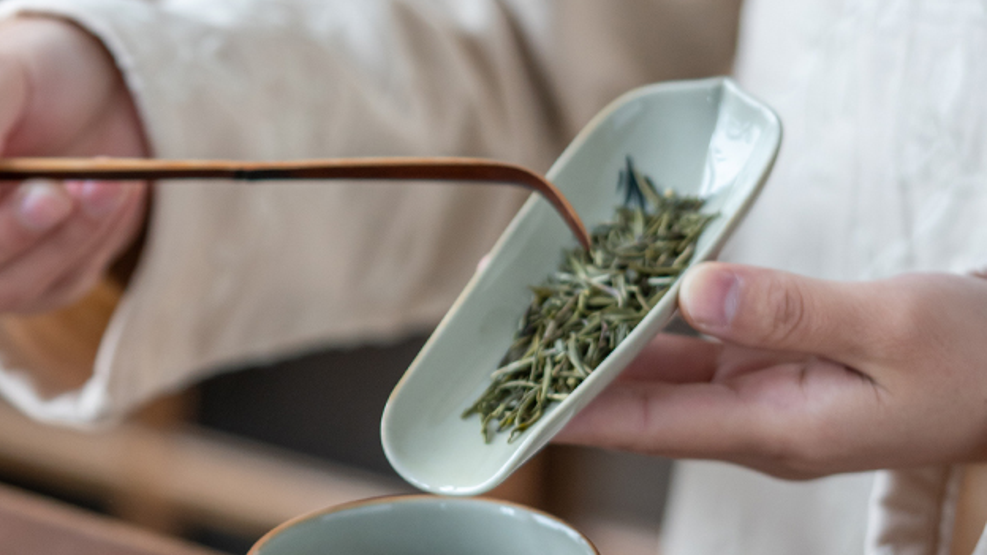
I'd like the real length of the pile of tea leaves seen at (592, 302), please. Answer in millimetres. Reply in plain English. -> At full length, the pile of tea leaves seen at (592, 302) measures close to 76 mm.
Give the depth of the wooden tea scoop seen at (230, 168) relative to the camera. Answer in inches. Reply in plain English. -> Along the camera's viewing axis, the wooden tea scoop seen at (230, 168) is 25.3 in out.
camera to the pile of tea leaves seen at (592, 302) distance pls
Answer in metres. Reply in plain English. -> The pile of tea leaves seen at (592, 302) has a depth from the camera of 0.650 m.
